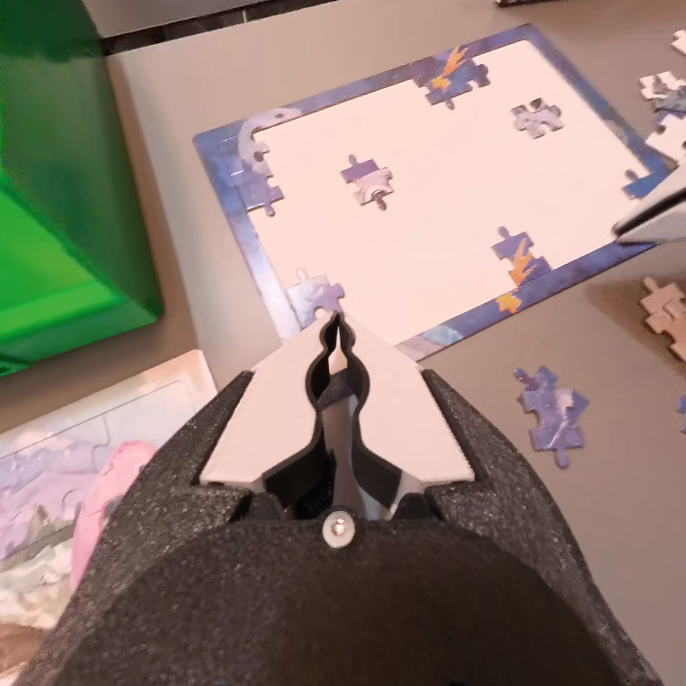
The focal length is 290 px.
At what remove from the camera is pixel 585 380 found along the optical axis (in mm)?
168

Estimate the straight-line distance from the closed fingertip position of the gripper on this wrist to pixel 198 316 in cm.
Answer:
9.1

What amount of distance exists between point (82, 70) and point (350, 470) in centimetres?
27.3

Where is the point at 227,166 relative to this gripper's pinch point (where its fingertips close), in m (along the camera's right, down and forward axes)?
(-0.082, -0.111, 0.051)

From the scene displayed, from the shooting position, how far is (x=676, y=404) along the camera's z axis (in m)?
0.16

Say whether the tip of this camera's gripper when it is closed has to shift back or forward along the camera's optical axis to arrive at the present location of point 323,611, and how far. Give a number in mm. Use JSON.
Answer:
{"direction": "back", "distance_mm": 110}

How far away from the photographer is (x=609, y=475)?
154mm

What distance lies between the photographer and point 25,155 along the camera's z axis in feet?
0.29

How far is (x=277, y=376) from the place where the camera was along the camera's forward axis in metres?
0.09

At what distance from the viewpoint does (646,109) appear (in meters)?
0.22

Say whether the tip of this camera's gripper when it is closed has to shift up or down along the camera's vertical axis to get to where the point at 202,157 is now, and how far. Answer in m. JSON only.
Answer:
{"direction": "up", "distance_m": 0.118}

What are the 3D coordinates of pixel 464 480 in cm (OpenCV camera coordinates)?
(2.7, 3.1, 6.4)

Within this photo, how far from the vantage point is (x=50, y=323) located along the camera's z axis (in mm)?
122

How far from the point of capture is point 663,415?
0.533 ft

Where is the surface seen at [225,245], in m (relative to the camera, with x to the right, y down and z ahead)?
(-0.076, -0.063, 0.188)

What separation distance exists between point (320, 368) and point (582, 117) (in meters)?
0.29

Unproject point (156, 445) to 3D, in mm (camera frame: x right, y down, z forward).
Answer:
(-100, 55, 154)

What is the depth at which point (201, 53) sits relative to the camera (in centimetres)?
23.3

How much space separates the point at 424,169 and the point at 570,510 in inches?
8.90

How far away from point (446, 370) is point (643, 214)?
12.1 cm

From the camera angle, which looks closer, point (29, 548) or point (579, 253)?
point (29, 548)

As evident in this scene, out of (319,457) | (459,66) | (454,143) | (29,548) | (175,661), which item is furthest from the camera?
(459,66)

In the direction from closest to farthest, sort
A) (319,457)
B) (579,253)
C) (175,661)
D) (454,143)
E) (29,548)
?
(175,661) < (319,457) < (29,548) < (579,253) < (454,143)

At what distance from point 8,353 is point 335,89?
0.871ft

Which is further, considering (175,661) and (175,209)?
(175,209)

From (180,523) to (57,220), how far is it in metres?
0.11
